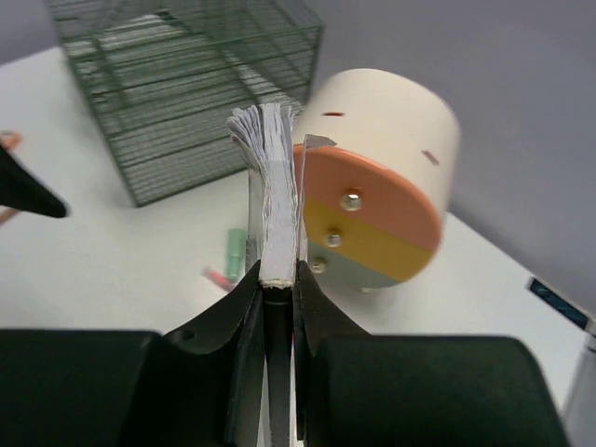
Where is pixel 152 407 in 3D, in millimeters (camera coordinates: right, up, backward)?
(-14, -17, -34)

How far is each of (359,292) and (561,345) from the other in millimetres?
328

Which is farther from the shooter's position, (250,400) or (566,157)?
(566,157)

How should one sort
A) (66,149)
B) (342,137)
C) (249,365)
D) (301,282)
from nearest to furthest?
(249,365) → (301,282) → (342,137) → (66,149)

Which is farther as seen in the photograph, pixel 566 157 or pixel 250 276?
pixel 566 157

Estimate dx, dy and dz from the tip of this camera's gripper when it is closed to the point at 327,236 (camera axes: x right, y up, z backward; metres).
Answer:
(0.041, 0.008, -0.291)

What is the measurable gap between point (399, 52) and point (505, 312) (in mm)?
444

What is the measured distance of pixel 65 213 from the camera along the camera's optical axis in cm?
27.3

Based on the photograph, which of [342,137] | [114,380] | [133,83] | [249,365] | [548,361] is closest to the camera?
[114,380]

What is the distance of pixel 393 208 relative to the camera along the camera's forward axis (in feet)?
1.22

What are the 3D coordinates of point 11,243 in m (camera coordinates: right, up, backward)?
(-0.407, -0.021, -0.511)

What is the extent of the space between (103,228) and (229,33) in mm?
503

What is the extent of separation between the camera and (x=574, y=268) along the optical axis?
1.911 ft

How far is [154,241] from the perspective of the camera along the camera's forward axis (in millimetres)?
549

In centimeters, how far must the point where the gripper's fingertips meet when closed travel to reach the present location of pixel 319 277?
41.7

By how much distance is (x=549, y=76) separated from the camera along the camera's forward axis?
17.97 inches

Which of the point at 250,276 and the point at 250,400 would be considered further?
the point at 250,276

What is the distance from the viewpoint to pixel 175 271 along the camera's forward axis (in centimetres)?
52.9

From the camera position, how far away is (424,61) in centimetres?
54.8

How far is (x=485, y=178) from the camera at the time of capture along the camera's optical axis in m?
0.59

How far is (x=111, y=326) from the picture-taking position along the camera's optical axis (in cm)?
47.4

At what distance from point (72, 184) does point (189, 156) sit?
0.625ft

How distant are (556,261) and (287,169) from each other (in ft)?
2.02

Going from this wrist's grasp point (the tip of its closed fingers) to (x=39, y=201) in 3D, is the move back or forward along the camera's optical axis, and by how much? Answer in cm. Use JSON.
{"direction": "forward", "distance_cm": 11.4}

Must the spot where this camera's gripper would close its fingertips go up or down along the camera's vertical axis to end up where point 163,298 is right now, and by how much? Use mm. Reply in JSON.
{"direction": "down", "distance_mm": 80}

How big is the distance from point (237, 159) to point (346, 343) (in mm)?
648

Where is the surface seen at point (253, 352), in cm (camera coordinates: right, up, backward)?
(-1.0, -2.7, -8.1)
